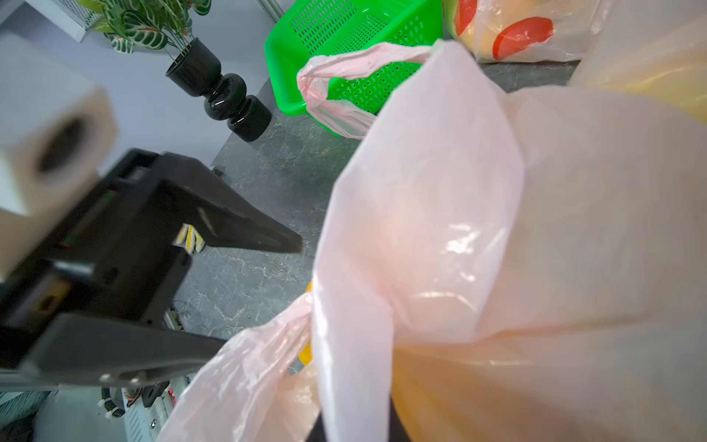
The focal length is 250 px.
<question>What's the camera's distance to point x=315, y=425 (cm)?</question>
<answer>About 6.6 cm.</answer>
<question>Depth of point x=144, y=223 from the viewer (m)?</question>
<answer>It's roughly 0.113 m from the lens.</answer>
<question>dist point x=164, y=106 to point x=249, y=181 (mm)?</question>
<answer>Around 310 mm, point to point.</answer>
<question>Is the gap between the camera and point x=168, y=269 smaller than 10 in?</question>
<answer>Yes.</answer>
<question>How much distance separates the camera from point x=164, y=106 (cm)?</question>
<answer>58.7 cm from the camera.</answer>
